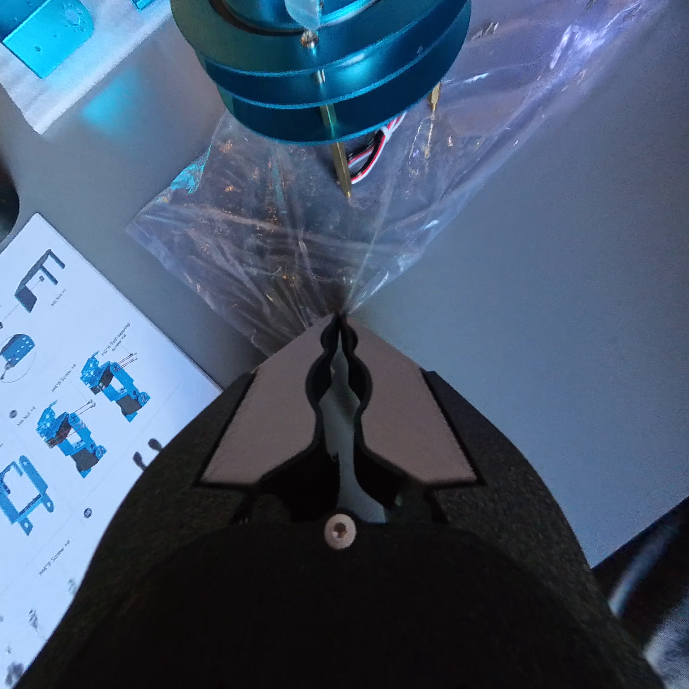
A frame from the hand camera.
farther object (the point at column 680, row 542 | the point at column 630, row 81) = the point at column 630, row 81
lens-to-point at column 160, row 70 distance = 217 mm
the point at column 151, row 72 distance to camera = 219 mm
lens-to-point at column 265, row 335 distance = 163 mm
